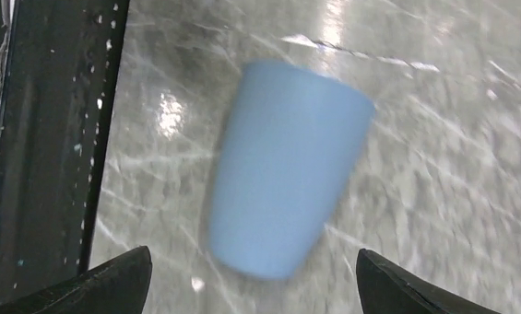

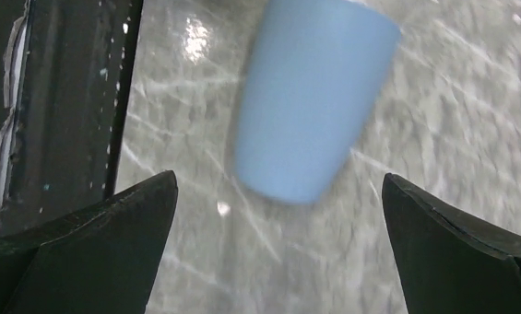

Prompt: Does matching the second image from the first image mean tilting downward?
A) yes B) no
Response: A

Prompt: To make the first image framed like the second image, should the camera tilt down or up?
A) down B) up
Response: A

